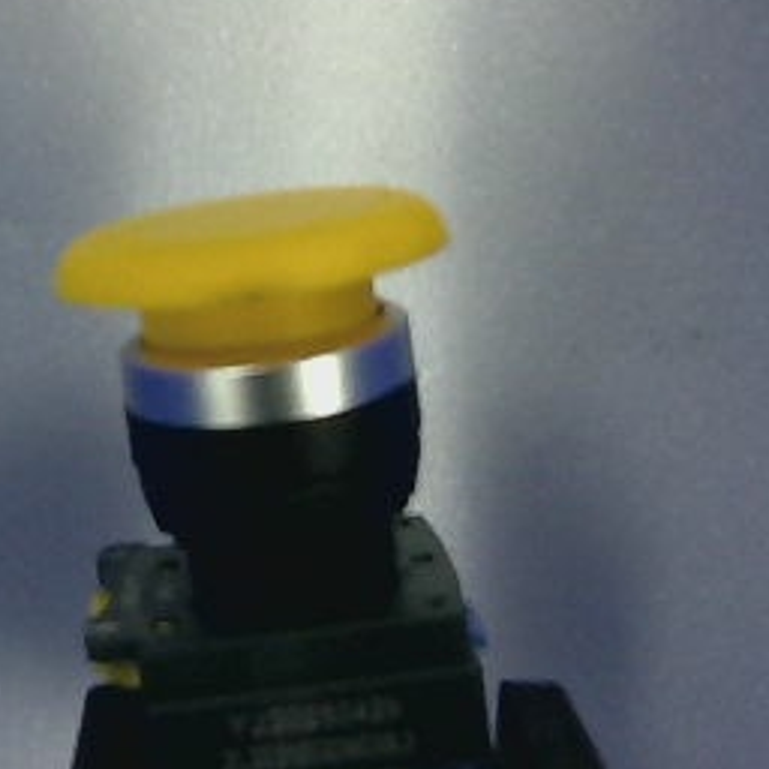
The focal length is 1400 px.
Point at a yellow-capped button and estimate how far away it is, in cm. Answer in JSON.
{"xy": [238, 280], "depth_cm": 14.0}
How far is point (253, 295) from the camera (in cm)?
14.0
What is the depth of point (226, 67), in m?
0.192
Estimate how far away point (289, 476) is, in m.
0.135
